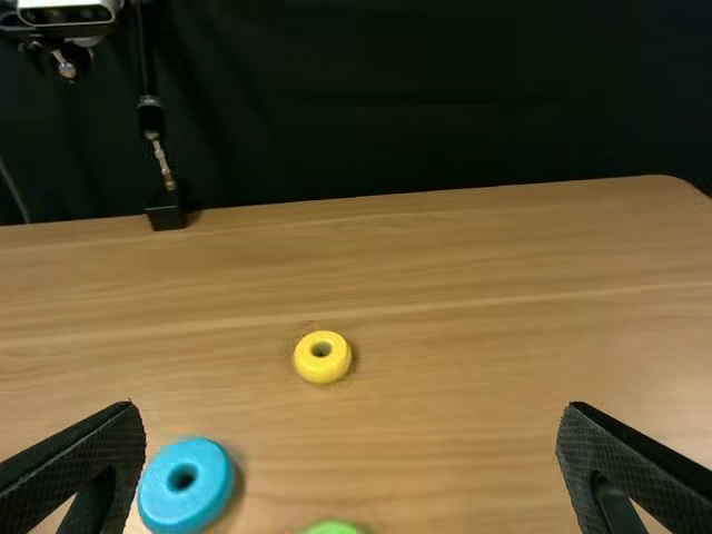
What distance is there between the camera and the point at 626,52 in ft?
1.87

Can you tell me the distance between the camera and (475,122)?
2.078 feet

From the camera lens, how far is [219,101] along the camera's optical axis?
633mm

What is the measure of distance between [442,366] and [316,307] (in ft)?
0.45

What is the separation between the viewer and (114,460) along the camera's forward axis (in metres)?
0.08

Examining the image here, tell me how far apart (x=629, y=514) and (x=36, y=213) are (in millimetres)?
909

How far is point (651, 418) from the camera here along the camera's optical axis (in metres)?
0.31

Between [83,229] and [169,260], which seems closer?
[169,260]

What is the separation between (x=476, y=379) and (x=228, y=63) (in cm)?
52.9

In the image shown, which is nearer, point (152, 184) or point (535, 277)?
point (535, 277)

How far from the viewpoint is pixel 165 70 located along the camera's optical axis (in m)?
0.61

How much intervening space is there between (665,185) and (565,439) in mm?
634

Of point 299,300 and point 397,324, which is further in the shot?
point 299,300

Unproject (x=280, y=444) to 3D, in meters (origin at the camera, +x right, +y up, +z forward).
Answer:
(-0.050, -0.131, 0.320)

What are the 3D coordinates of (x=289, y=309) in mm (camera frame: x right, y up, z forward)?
(-59, -41, 434)

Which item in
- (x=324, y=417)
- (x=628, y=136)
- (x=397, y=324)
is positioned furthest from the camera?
(x=628, y=136)

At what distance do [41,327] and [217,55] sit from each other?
41.3cm

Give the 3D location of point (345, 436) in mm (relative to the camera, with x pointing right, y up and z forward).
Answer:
(-3, -125, 321)

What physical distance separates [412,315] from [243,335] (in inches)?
6.40

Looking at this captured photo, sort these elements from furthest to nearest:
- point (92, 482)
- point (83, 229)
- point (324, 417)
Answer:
point (83, 229)
point (324, 417)
point (92, 482)

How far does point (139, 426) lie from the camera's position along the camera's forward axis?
9.5 cm

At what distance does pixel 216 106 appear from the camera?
0.64 metres

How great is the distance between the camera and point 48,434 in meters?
0.34
